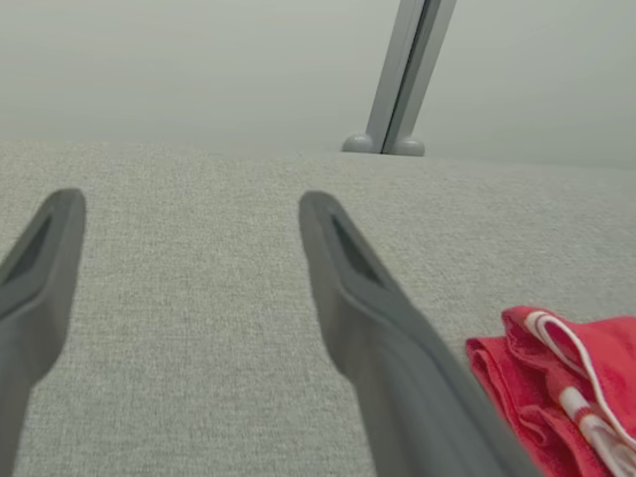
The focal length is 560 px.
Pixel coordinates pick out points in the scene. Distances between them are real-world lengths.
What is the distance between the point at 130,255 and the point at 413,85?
530mm

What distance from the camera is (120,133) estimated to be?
679 millimetres

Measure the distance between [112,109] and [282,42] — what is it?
8.96 inches

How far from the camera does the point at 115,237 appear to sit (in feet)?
0.979

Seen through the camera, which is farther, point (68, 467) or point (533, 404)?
point (533, 404)

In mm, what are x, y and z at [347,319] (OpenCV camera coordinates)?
(4, 11, 84)

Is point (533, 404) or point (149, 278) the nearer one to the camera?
point (533, 404)

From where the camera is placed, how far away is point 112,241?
29.6cm

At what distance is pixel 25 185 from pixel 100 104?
36.1 centimetres

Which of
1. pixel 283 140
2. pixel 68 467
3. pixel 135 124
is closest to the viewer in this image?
pixel 68 467

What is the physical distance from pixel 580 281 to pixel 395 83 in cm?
43.5

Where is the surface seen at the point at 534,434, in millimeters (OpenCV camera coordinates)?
(82, 75, 244)

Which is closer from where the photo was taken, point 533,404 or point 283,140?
point 533,404

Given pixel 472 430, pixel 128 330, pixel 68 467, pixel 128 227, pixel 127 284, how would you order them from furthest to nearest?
1. pixel 128 227
2. pixel 127 284
3. pixel 128 330
4. pixel 68 467
5. pixel 472 430

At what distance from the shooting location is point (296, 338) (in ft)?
0.874

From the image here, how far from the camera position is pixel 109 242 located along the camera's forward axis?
296 millimetres

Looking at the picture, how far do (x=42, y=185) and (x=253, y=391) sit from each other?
0.200 metres

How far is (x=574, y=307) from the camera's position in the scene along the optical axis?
1.066ft

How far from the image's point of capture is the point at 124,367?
0.234m

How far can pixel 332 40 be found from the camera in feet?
2.177

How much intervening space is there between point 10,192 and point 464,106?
0.597 meters

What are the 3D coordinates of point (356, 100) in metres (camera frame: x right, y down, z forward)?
(0.048, -0.176, 0.722)

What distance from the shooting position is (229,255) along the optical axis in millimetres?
305
